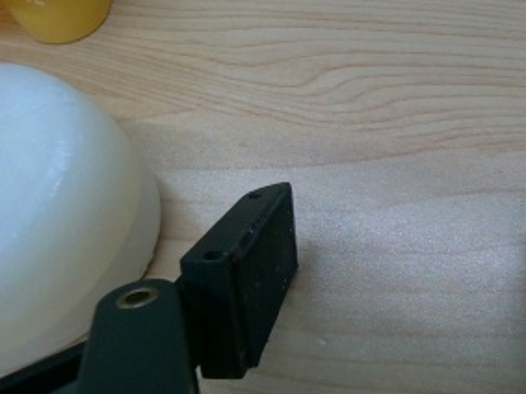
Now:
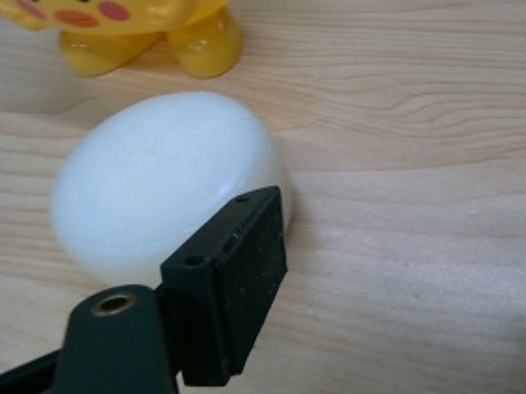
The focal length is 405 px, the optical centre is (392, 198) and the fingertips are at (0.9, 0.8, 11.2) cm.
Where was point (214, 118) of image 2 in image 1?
[16, 103]
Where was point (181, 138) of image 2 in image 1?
out of view
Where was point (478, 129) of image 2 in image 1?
[410, 111]
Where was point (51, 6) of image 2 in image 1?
out of view
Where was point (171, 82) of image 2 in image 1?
[9, 49]
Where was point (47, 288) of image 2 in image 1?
out of view
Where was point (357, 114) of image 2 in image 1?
[258, 93]
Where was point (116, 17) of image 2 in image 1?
out of view
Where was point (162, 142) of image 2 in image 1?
out of view
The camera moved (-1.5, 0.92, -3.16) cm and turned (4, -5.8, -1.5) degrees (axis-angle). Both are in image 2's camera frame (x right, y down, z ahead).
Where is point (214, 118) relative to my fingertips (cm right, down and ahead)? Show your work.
Match in image 1: (16, 103)
Lens distortion: small
Corrected for the turn = (16, 103) rotated by (-4, 5.8, 1.5) degrees = (92, 130)
Shift in x = 92 − 214 = -122 px
Pixels from centre = 92 − 392 = -300 px
Depth = (focal length × move right − pixels from centre × move ahead) / shift = (405 × (-1.5) − (-300) × (-3.16)) / (-122) = (-607.5 − 948) / (-122) = -1555.5 / (-122) = 12.8 cm
Right of the camera = (x − centre x) × depth / focal length = (214 − 392) × 12.8 / 405 = -5.6 cm
Down from the camera = (y − centre y) × depth / focal length = (118 − 198) × 12.8 / 405 = -2.5 cm
Offset = (right, down, depth) − fingertips = (-5.6, -2.5, 12.8) − (0.9, 0.8, 11.2) = (-6.5, -3.3, 1.6) cm
Would closing now pinch that exact spot? no
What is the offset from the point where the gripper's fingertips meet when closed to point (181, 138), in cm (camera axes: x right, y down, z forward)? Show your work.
Match in image 1: out of view, so can't triangulate
Depth by eye ≈ 11.8 cm
Right of the camera = (x − centre x) × depth / focal length = (181 − 392) × 11.8 / 405 = -6.1 cm
Down from the camera = (y − centre y) × depth / focal length = (138 − 198) × 11.8 / 405 = -1.7 cm
Offset = (right, down, depth) − fingertips = (-6.1, -1.7, 11.8) − (0.9, 0.8, 11.2) = (-7.0, -2.5, 0.6) cm
Would closing now pinch that exact spot? no
